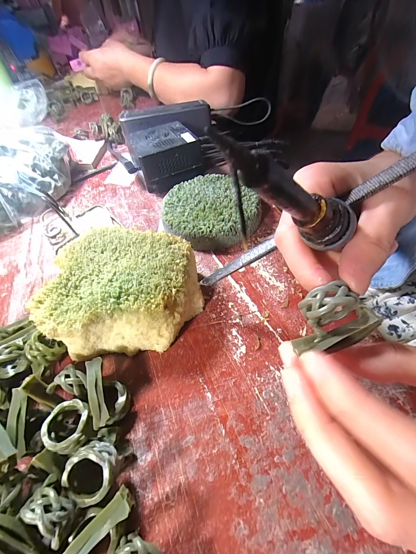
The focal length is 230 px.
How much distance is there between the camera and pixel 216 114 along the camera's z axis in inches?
13.87

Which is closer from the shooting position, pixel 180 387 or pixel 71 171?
pixel 180 387

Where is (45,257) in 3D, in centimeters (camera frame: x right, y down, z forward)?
(-17.1, -2.1, 24.2)

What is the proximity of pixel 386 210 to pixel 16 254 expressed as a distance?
0.325 meters

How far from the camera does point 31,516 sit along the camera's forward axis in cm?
10.2

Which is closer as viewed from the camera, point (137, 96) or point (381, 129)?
point (137, 96)

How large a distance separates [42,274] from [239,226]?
199 millimetres

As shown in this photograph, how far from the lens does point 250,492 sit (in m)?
0.120

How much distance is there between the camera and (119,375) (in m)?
0.163

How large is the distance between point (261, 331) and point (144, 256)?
0.105m

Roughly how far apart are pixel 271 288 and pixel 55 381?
16.7 cm

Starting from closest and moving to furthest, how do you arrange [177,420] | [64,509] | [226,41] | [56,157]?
[64,509] → [177,420] → [56,157] → [226,41]

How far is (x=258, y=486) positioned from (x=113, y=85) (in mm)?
707

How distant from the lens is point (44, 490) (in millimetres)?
111

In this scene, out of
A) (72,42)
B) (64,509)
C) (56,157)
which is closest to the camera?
(64,509)

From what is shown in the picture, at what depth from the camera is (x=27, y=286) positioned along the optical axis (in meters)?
0.220

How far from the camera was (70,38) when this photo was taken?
778 mm

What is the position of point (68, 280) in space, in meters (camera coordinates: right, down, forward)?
(-0.101, 0.002, 0.166)

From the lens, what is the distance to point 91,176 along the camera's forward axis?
33.9cm

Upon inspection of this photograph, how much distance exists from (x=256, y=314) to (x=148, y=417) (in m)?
0.103

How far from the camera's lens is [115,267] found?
16.9 cm

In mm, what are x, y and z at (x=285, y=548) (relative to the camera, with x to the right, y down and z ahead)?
(36, 128, 108)

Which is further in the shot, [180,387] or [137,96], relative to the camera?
[137,96]
